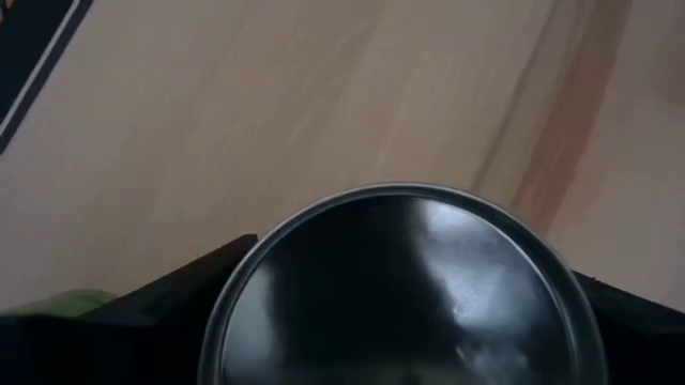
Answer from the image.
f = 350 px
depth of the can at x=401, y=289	71 mm
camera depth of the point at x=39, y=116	151 mm
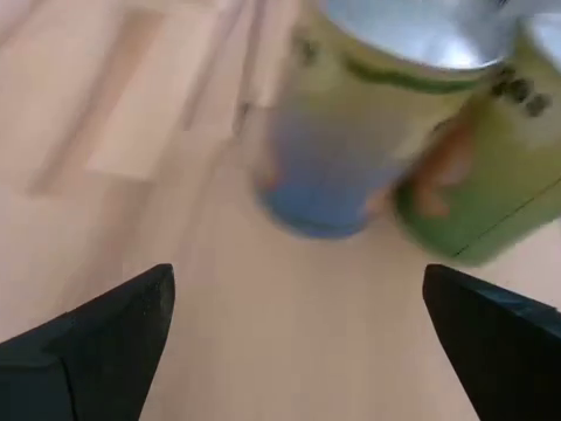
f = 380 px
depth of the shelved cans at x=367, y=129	123 mm
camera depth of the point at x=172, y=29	322 mm
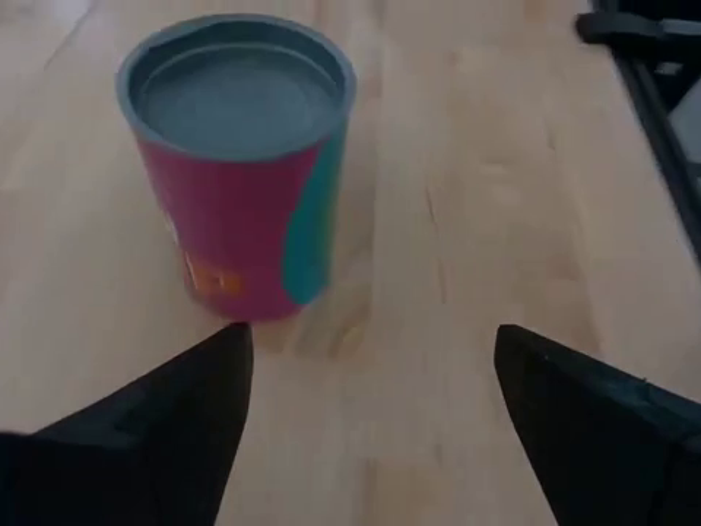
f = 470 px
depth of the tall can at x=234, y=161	119 mm
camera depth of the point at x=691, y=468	57 mm
